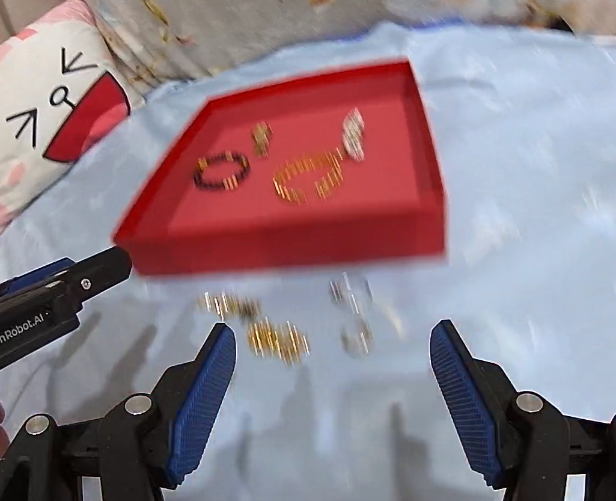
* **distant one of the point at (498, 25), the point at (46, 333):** the point at (498, 25)
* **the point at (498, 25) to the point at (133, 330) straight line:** 580 mm
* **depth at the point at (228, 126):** 435 mm
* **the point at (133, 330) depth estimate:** 255 mm
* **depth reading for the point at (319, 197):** 299 mm
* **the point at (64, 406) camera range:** 219 mm
